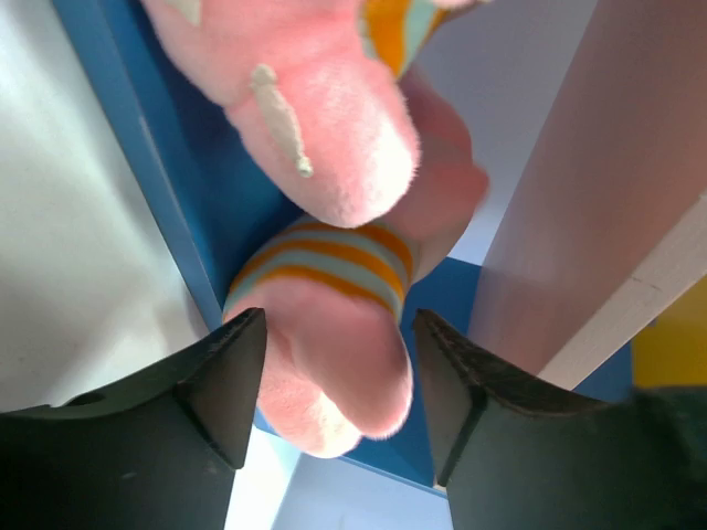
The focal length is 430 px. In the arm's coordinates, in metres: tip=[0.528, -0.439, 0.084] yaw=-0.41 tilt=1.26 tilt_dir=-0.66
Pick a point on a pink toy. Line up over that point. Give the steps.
Pink toy: at (329, 286)
Spot straight below the gripper: (262, 294)
Error right in the image ≈ 0.006 m
Error up in the image ≈ 0.010 m
Image right, in the arm's axes = (cos(yaw), sin(yaw)) = (cos(-0.41), sin(-0.41)) = (0.917, -0.399)
Image up, in the arm's axes = (-sin(yaw), cos(yaw)) = (0.399, 0.917)
Move = error right * image right + error up * image up = 0.006 * (0.917, -0.399) + 0.010 * (0.399, 0.917) = (0.009, 0.007) m
New position = tip + move = (0.528, -0.439) + (0.009, 0.007) = (0.537, -0.432) m
Length of the move = sqrt(0.009^2 + 0.007^2) = 0.011 m
Lined up before moving (within 0.02 m)? 0.011 < 0.02, so yes
